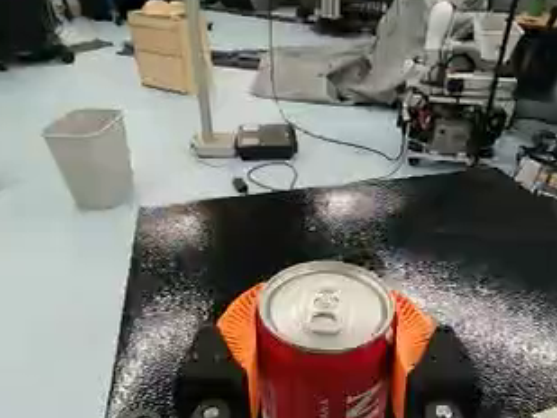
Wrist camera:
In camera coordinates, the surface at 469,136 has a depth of 2.3 m.
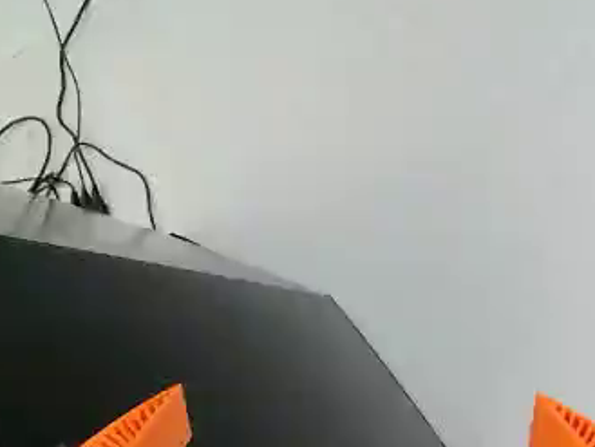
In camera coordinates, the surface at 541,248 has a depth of 0.8 m.
